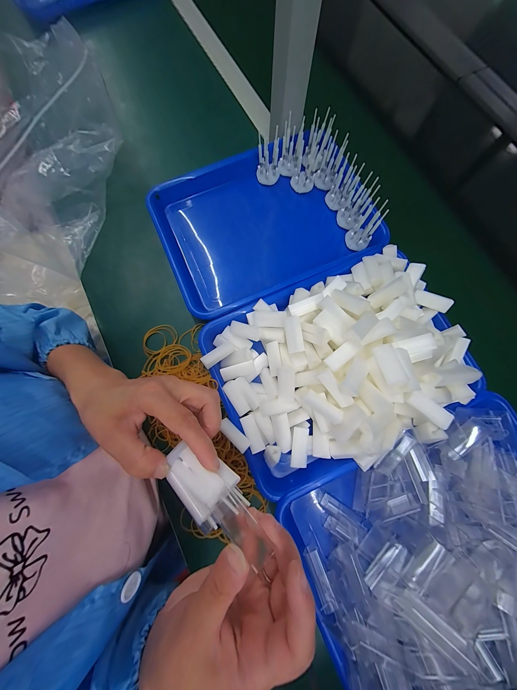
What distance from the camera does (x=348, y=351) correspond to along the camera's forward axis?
260 millimetres

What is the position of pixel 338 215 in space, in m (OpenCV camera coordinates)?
(0.132, -0.213, 0.374)

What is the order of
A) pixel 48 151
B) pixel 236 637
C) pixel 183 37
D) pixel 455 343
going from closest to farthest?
pixel 236 637
pixel 455 343
pixel 48 151
pixel 183 37

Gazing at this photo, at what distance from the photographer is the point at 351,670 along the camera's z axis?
0.779 feet

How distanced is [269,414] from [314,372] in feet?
0.246

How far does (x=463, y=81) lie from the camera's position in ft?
1.657

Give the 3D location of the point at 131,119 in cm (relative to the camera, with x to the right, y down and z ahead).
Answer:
(-25.4, -45.0, 45.3)

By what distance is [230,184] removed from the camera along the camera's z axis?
39.6cm

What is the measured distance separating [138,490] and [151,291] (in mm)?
278

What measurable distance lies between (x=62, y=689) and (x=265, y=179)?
590 millimetres

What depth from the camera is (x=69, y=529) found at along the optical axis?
0.599 ft

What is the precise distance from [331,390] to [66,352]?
309mm

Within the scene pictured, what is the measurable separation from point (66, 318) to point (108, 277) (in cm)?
9.7

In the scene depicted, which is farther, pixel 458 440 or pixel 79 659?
pixel 458 440

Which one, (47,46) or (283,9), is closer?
(283,9)

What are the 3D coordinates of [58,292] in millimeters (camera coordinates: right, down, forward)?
(-357, -93, 406)

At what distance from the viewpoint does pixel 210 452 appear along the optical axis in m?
0.177

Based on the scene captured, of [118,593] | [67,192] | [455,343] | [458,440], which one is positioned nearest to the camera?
[118,593]

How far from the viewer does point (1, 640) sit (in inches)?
5.44

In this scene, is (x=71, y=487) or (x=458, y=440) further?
(x=458, y=440)

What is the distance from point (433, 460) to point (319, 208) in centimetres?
40.6

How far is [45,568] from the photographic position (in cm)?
16.5

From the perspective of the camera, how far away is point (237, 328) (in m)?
0.309
